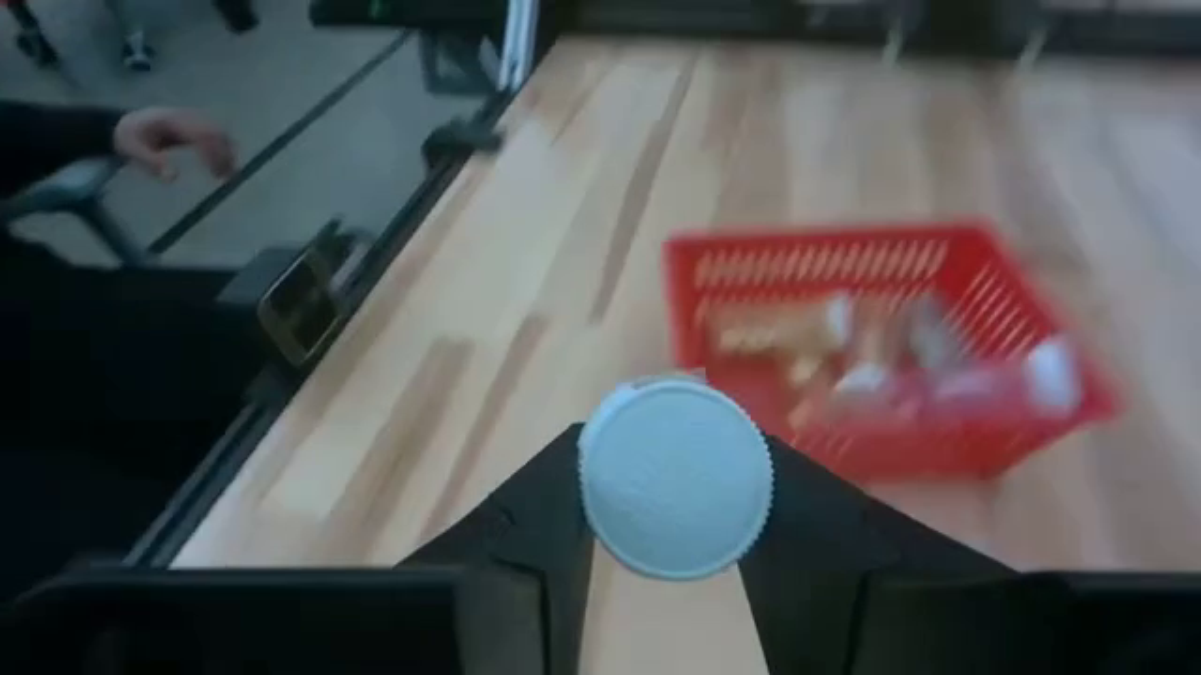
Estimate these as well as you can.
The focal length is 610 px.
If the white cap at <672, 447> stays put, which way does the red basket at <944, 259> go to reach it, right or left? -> left
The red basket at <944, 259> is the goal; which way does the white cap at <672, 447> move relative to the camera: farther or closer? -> farther
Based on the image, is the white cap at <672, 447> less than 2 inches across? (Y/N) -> Y
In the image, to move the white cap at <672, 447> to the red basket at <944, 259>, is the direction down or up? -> up
